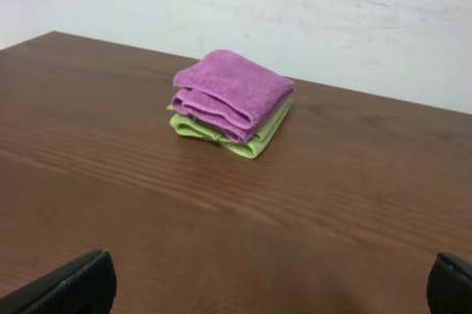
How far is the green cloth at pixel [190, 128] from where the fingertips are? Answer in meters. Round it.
roughly 0.34 m
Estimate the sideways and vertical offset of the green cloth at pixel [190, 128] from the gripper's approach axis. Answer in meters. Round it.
0.10 m to the left and 0.09 m down
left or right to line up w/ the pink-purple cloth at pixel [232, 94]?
left
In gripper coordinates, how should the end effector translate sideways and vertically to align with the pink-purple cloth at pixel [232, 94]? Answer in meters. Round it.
0.04 m to the left and 0.04 m down
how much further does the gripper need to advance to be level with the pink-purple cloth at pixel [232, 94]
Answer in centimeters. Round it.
roughly 30 cm
